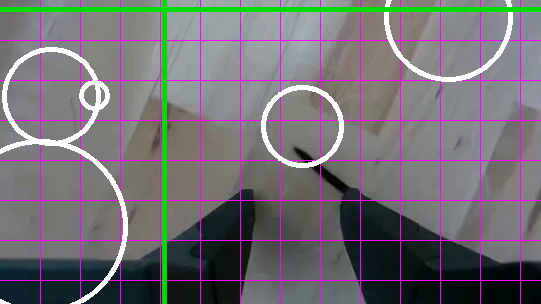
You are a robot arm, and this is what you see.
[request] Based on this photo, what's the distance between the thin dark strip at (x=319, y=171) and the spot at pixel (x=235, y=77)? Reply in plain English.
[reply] Straight-line distance, the thin dark strip at (x=319, y=171) to the spot at pixel (x=235, y=77): 4.4 centimeters.
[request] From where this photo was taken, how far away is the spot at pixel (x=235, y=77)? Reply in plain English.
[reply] Judging by eye, the spot at pixel (x=235, y=77) is 10.0 centimeters from the camera.
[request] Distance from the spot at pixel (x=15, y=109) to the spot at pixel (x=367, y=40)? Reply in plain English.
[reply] Measured in 3D, the distance from the spot at pixel (x=367, y=40) to the spot at pixel (x=15, y=109) is 12.6 centimeters.
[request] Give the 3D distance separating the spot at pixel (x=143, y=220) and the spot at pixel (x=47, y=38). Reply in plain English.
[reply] Measured in 3D, the distance from the spot at pixel (x=143, y=220) to the spot at pixel (x=47, y=38) is 7.2 centimeters.
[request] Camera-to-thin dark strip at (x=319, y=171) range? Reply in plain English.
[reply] Seen from the camera, the thin dark strip at (x=319, y=171) lies at a depth of 10.1 centimeters.
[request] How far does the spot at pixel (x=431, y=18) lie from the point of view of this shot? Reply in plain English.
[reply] Judging by eye, the spot at pixel (x=431, y=18) is 10.1 centimeters from the camera.
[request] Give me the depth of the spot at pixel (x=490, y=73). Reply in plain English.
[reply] The z-distance from the camera to the spot at pixel (x=490, y=73) is 10.2 centimeters.
